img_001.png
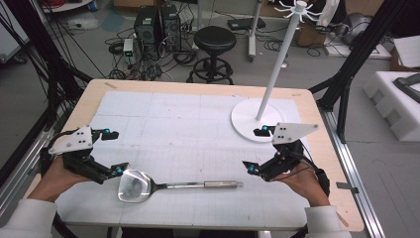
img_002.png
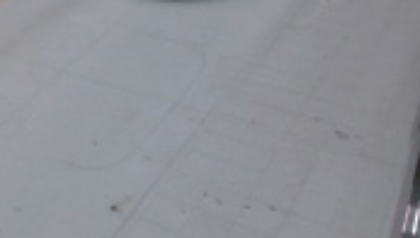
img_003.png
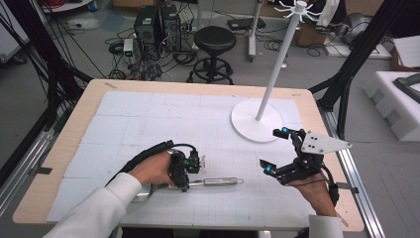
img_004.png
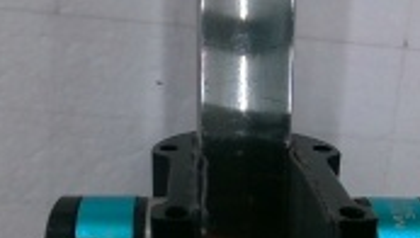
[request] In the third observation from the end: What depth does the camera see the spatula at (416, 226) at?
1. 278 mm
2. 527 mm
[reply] 1
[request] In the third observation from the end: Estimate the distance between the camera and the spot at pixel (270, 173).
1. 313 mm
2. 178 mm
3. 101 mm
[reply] 1
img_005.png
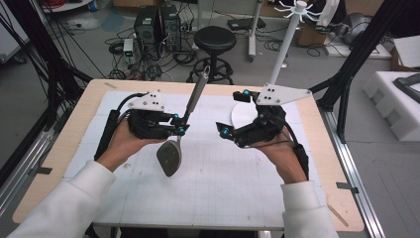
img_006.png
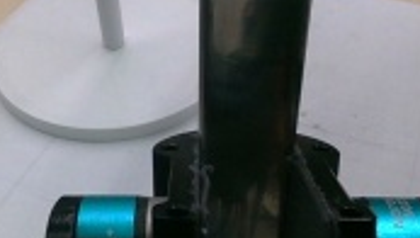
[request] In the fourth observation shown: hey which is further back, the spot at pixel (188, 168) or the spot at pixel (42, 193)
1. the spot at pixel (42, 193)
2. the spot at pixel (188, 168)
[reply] 1
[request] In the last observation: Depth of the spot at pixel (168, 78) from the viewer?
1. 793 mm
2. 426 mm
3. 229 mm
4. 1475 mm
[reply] 2
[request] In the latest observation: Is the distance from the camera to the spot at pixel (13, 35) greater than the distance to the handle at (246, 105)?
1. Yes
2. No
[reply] 1
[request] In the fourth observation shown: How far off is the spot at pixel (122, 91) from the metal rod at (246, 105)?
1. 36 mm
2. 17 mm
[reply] 1
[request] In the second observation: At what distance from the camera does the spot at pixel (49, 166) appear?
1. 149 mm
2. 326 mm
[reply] 2
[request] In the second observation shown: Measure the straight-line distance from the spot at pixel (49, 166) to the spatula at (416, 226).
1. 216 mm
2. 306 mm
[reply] 1
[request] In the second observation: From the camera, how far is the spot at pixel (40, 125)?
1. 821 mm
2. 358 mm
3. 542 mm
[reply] 2
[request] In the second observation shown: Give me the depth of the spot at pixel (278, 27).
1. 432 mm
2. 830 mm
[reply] 1
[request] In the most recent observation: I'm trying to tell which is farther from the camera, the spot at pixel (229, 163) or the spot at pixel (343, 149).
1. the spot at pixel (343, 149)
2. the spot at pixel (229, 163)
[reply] 1
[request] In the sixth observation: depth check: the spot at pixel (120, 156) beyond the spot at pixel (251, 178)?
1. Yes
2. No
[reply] 1
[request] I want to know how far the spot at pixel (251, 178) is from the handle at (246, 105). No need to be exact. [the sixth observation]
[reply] 12 mm
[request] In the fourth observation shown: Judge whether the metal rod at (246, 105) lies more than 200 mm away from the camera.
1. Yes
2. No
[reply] 2
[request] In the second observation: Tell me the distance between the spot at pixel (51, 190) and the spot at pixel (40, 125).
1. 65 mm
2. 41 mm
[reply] 1
